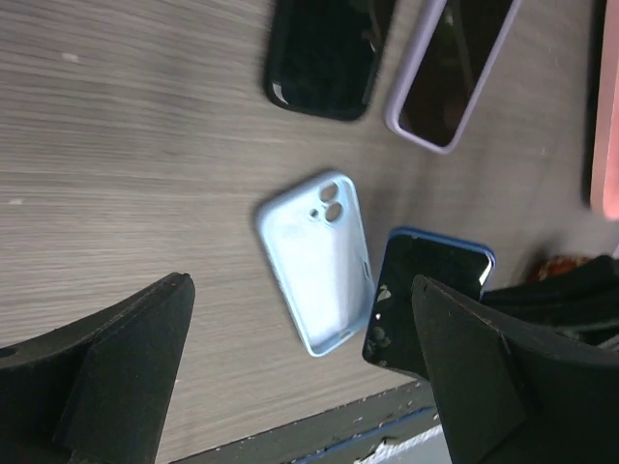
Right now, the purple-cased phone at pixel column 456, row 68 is 218 mm from the gripper tips.
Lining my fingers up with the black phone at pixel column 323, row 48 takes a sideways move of 12 mm to the right.
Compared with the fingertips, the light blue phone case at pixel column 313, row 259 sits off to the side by 7 mm to the right.
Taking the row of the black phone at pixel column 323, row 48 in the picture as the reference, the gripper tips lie below it.
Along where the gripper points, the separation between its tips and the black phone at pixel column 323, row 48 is 141 mm.
